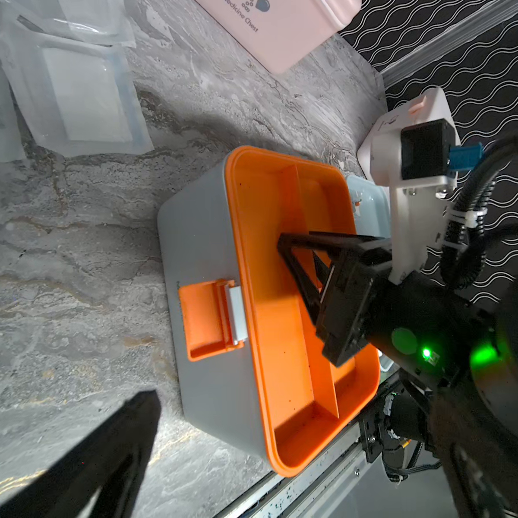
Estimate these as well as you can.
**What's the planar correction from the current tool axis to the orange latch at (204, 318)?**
0.059 meters to the left; 0.033 meters down

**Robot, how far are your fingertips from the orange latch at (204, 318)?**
0.105 meters

